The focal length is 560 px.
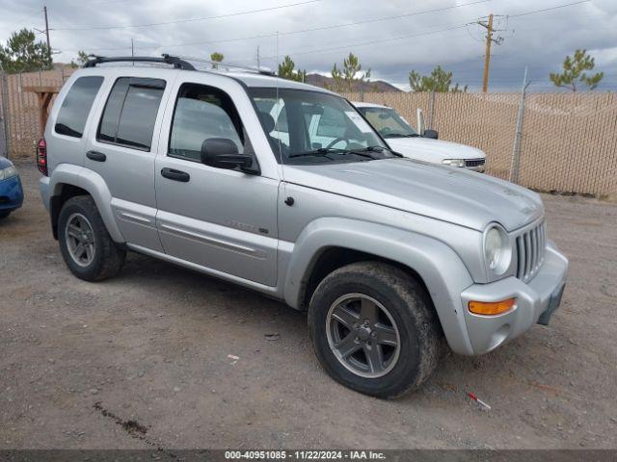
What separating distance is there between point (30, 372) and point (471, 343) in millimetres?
2692

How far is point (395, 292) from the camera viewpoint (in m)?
3.12

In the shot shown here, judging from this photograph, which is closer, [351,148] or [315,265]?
[315,265]

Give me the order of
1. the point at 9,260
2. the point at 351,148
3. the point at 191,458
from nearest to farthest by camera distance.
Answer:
the point at 191,458
the point at 351,148
the point at 9,260

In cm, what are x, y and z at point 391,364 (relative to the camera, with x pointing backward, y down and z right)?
(-326, 78, 49)

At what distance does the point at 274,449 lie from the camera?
2842 mm

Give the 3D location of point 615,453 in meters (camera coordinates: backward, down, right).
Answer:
(-2.96, 1.19, 1.63)

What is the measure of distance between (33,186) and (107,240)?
682 cm

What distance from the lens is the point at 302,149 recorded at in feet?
12.9

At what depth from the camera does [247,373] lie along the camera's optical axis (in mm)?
3600

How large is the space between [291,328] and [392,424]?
56.0 inches

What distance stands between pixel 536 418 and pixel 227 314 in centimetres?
243

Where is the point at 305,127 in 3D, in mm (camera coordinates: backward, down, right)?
(-4238, -789, -26)

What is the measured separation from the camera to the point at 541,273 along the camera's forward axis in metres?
3.65

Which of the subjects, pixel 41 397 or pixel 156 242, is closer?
pixel 41 397

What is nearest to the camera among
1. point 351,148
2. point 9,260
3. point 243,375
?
point 243,375

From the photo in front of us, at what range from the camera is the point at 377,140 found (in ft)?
16.0

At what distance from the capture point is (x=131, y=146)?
4.48 metres

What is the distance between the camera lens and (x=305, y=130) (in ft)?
13.8

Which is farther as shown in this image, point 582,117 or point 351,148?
point 582,117

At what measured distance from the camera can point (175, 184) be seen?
4.13m

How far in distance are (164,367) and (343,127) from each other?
2382 mm

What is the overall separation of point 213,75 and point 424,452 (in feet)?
9.60
